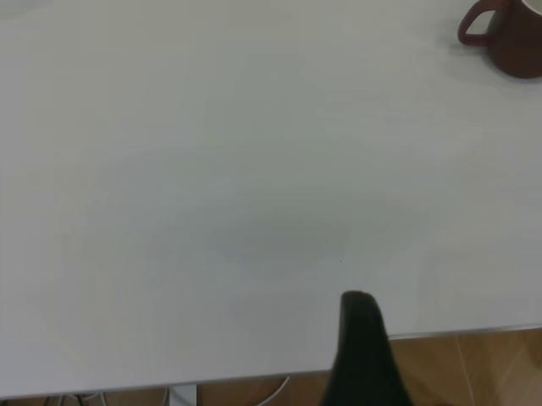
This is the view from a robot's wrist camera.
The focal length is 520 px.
Question: How much is the distance from pixel (192,57) to pixel (148,176)?
1. 8.8 cm 2. 15.8 cm 3. 28.5 cm
Answer: 2

Question: Distance of pixel (259,51) from the lens?
1. 60.1 cm 2. 12.8 cm 3. 27.8 cm
Answer: 1

Question: Along the viewing direction, how far away is pixel (148,176)?
1. 18.8 cm 2. 31.8 cm 3. 91.3 cm 4. 53.9 cm
Answer: 4

Question: Pixel (158,21) further away than pixel (509,284)?
1. Yes 2. No
Answer: 1

Question: Judging from the image, how far is pixel (259,51) from pixel (158,21)?
1. 13.0 cm 2. 7.4 cm
Answer: 1

Question: depth from camera for pixel (192,57)
1. 60.0 cm 2. 97.1 cm 3. 37.1 cm 4. 22.9 cm
Answer: 1

Question: Compute the depth of pixel (438,137) in camera coordinates.
1. 452.3 cm 2. 54.7 cm 3. 110.6 cm 4. 223.7 cm
Answer: 2

Question: I'd like the distance from the camera to pixel (185,175).
1. 118.0 cm 2. 53.8 cm
Answer: 2

